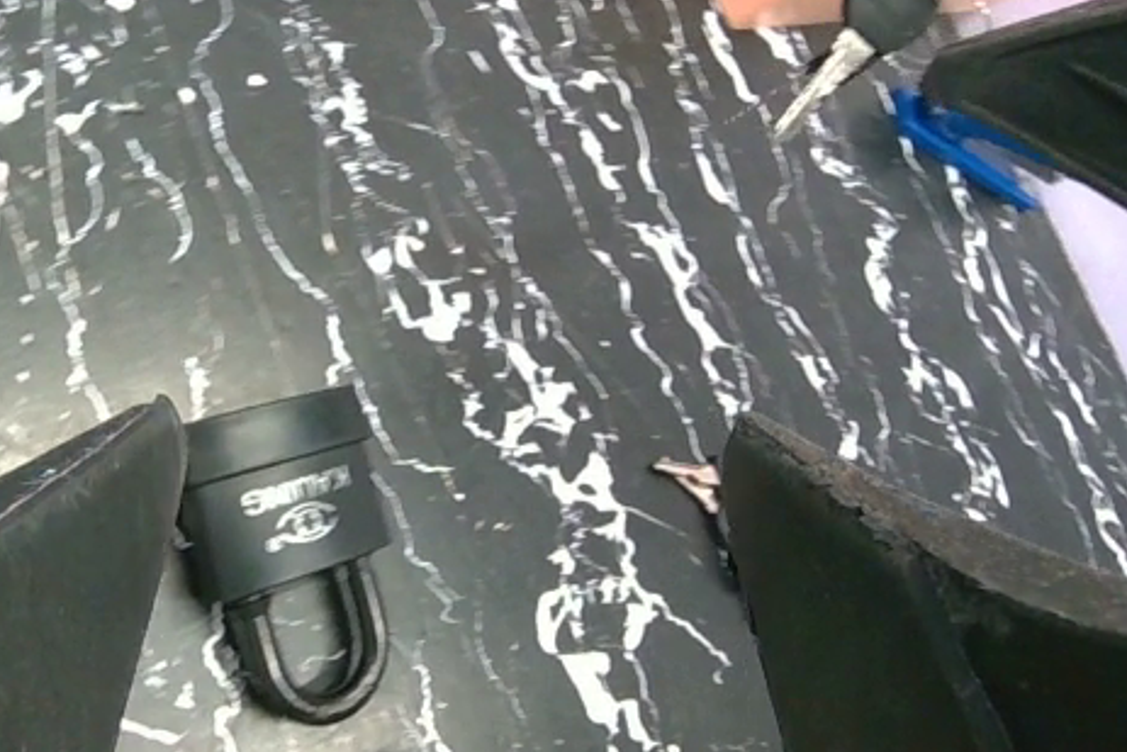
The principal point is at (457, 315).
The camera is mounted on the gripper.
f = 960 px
**Question:** Tell me the x, y and z of the black padlock as seen from the camera, in centimeters, with x right, y forward, z up.
**Answer:** (-4.6, 25.2, -5.0)

